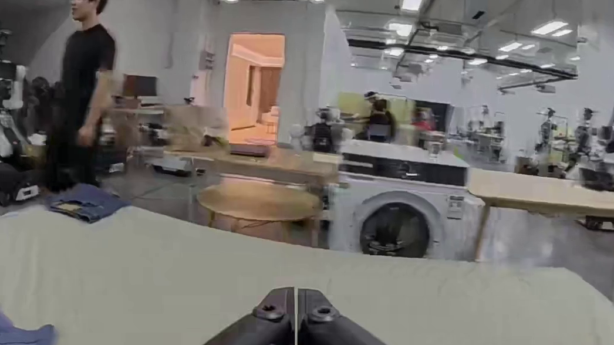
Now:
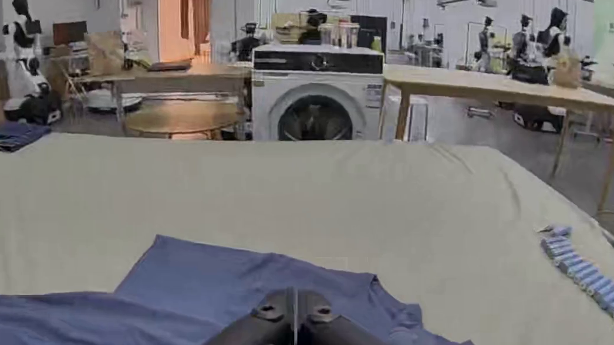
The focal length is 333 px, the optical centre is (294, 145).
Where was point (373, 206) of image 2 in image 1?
[471, 342]
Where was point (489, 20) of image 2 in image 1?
[551, 112]
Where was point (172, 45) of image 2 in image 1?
[237, 111]
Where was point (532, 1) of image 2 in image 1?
[592, 90]
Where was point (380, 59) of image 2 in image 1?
[462, 170]
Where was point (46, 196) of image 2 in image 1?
[134, 294]
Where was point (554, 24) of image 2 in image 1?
out of view
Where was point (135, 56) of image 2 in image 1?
[213, 132]
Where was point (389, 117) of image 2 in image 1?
[468, 228]
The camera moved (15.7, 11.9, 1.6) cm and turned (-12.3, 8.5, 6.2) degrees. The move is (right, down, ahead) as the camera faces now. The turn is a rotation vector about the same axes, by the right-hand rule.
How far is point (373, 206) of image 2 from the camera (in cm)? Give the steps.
Same point in image 1: (471, 342)
Lens distortion: too large to triangulate
Depth by eye ≈ 68.0 cm
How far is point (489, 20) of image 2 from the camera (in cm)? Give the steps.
Same point in image 1: (551, 112)
Lens distortion: too large to triangulate
Depth by eye ≈ 547.1 cm
